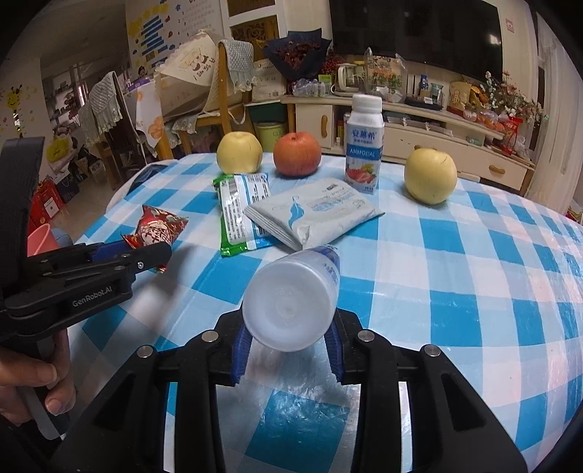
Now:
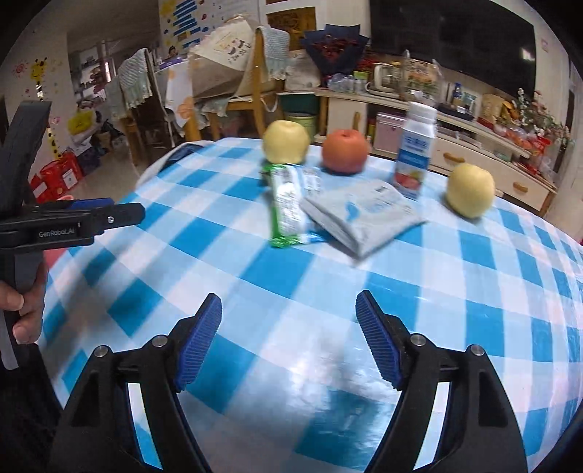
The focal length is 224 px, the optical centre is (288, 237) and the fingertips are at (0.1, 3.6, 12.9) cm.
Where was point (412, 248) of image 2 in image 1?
[365, 242]
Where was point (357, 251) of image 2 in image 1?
[301, 252]
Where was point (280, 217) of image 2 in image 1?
[228, 227]
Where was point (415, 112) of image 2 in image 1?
[359, 104]
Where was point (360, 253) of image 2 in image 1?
[303, 253]
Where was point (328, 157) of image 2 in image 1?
[279, 162]
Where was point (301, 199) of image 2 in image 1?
[246, 206]
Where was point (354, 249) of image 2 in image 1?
[298, 249]
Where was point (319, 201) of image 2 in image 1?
[263, 206]
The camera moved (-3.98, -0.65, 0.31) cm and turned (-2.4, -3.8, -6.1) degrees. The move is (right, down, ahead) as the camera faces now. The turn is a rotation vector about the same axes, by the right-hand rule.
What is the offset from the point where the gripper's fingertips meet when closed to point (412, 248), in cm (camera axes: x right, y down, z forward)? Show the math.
In image 1: (365, 242)
Lens distortion: too large to triangulate
Estimated depth ≈ 22.0 cm
Right of the camera ≈ 13.7 cm
Down from the camera ≈ 1.2 cm
From the fingertips = (right, down, depth) - fingertips = (13.7, 1.2, 22.0) - (0.1, 3.6, 12.9) = (13.6, -2.4, 9.1) cm
Between the fingers? no
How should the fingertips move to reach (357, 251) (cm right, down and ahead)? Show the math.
In image 1: (301, 252)
Lens distortion: too large to triangulate
Estimated depth ≈ 20.3 cm
Right of the camera ≈ 6.5 cm
Down from the camera ≈ 1.3 cm
From the fingertips = (right, down, depth) - fingertips = (6.5, 1.3, 20.3) - (0.1, 3.6, 12.9) = (6.4, -2.3, 7.4) cm
Between the fingers? no
